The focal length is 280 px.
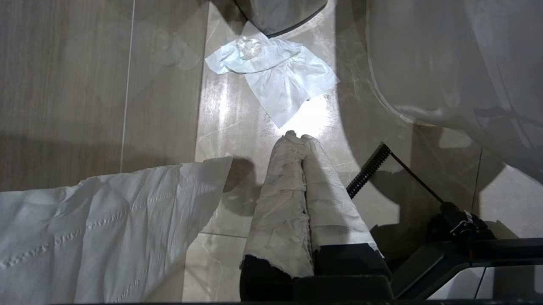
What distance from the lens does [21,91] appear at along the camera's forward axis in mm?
202

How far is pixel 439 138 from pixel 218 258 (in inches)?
22.32

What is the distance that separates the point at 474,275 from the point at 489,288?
25 millimetres

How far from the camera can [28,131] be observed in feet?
0.693

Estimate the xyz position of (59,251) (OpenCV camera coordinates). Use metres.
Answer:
(-0.084, 0.039, 0.108)

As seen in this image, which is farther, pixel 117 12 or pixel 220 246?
pixel 220 246

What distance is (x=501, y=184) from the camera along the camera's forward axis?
0.618 m

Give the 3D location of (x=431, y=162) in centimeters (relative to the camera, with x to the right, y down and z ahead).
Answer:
(35.9, 2.2, 61.4)

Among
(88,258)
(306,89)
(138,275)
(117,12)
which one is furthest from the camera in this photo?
(306,89)

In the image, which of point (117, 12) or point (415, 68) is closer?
point (117, 12)

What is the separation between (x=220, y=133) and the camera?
23.67 inches

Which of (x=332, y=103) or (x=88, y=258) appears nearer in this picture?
(x=88, y=258)

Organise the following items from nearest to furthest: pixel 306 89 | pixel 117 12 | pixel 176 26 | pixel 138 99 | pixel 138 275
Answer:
pixel 138 275, pixel 117 12, pixel 138 99, pixel 176 26, pixel 306 89

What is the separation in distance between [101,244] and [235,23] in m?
0.561

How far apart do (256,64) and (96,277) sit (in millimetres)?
520

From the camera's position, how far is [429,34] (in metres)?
0.388

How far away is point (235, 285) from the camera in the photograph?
628mm

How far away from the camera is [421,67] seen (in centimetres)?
43.8

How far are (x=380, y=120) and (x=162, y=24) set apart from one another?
0.465 m

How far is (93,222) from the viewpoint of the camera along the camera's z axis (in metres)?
0.127

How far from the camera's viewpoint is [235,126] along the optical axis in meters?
0.602

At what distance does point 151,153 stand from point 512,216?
0.771 meters

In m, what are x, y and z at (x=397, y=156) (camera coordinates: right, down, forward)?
(0.282, 0.008, 0.612)
